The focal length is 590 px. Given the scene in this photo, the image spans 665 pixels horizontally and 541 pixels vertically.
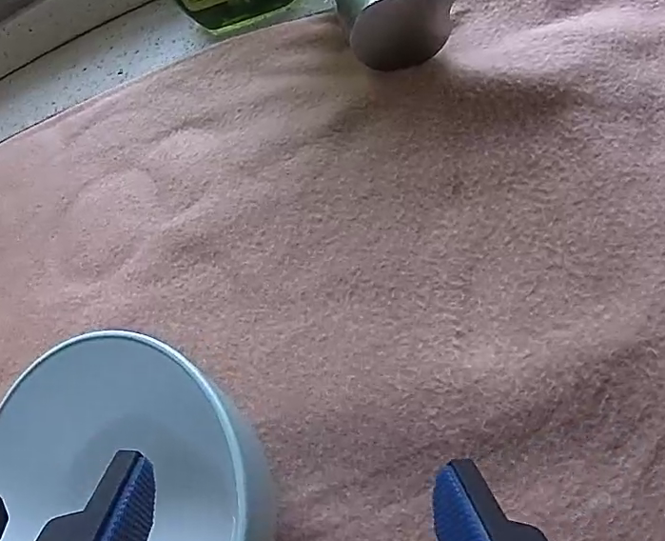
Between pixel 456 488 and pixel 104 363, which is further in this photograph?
pixel 104 363

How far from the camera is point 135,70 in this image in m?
0.385

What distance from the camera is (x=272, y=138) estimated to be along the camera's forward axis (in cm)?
25.3

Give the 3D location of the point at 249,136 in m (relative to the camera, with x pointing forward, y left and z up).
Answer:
(0.261, 0.037, 0.061)

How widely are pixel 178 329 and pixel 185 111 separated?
0.399 ft

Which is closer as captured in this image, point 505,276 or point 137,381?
point 137,381

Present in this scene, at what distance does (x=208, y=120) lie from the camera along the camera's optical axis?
279 millimetres

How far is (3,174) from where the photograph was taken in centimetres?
33.6

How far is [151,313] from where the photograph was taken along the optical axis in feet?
0.779

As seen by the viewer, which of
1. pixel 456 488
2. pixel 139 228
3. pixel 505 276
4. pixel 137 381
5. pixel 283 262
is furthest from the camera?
pixel 139 228

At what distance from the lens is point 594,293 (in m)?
0.179

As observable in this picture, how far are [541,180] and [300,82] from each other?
0.121 metres

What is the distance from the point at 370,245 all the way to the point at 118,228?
127 millimetres

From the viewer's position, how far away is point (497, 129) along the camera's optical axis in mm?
215

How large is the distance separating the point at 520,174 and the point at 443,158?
0.100 ft

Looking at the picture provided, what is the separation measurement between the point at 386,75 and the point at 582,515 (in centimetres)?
18.6

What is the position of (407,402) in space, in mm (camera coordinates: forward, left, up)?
(186, -25, -42)

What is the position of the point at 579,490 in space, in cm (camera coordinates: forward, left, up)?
(15.7, -7.6, -6.4)

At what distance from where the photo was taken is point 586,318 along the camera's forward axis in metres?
0.176

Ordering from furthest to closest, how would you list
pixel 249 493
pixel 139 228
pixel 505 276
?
1. pixel 139 228
2. pixel 505 276
3. pixel 249 493

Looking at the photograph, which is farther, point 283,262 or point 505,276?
point 283,262

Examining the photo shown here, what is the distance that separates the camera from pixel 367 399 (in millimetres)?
191

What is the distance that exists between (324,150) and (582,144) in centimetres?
10.3
